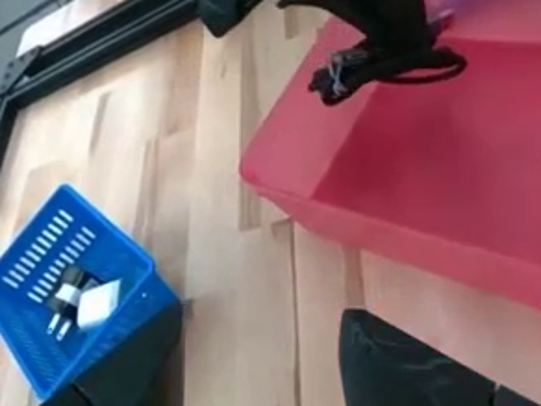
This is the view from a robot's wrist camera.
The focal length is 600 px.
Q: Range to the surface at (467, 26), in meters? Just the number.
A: 0.430
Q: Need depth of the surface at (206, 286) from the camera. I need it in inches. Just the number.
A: 16.6
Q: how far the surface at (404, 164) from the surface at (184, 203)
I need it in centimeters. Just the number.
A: 17.7
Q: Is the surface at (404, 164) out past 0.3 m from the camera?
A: yep
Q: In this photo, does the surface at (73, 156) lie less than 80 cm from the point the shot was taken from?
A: yep
